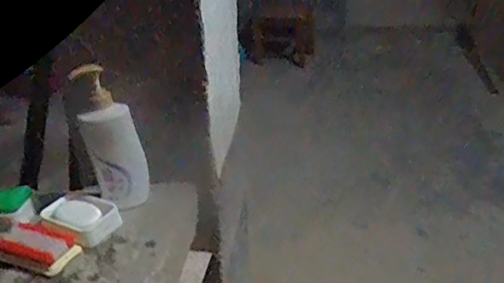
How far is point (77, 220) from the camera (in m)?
0.826
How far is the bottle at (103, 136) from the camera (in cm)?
85.3
